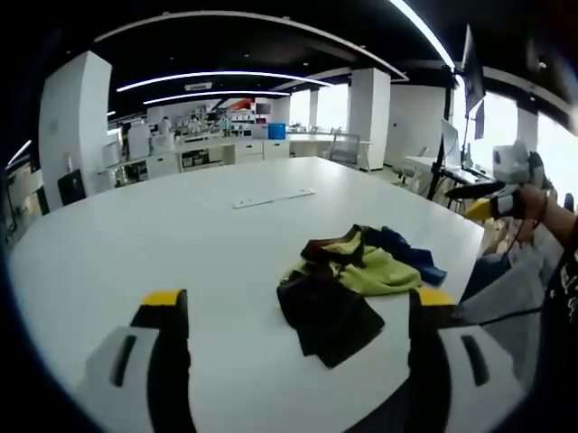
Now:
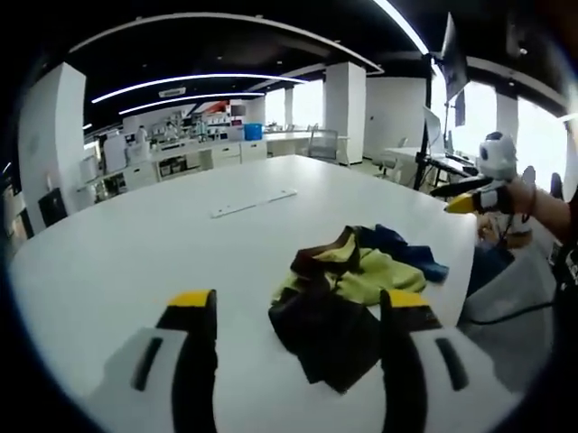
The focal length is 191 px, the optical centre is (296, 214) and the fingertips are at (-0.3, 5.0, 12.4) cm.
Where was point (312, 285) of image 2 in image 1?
[317, 271]
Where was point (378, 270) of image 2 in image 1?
[379, 266]
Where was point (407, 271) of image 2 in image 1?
[405, 271]
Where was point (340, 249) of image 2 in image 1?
[347, 243]
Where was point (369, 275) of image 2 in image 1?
[370, 270]
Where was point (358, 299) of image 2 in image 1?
[357, 288]
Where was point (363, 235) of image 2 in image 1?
[369, 235]
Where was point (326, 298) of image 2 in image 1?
[328, 283]
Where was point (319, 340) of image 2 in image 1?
[317, 319]
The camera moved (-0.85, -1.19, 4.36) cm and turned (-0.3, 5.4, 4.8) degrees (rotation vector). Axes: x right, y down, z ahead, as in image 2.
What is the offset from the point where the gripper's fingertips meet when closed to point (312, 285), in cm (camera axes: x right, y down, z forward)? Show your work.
In image 1: (317, 271)
Lens distortion: too large to triangulate
Depth ≈ 24.7 cm
Right of the camera ≈ 2.2 cm
Down from the camera ≈ 9.7 cm
Offset = (right, down, depth) - fingertips = (2.2, 9.7, 24.7) - (-0.3, 5.0, 12.4) = (2.5, 4.7, 12.3) cm
Between the fingers? no
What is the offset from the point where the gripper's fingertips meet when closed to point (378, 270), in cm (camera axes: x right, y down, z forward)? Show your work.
In image 1: (379, 266)
Lens distortion: small
Without the rotation = (379, 266) rotated by (0.3, -5.4, -4.8) degrees = (362, 257)
Disparity in x = 362 - 378 = -16 px
Pixels from centre = 362 - 296 = 66 px
Depth = (focal length * move right - pixels from centre * move ahead) / disparity = (191 * (-0.85) - 66 * 4.36) / (-16) = (-162.35 - 287.76) / (-16) = -450.11 / (-16) = 28.1 cm
Right of the camera ≈ 13.5 cm
Down from the camera ≈ 9.1 cm
Offset = (right, down, depth) - fingertips = (13.5, 9.1, 28.1) - (-0.3, 5.0, 12.4) = (13.8, 4.1, 15.7) cm
Between the fingers? no
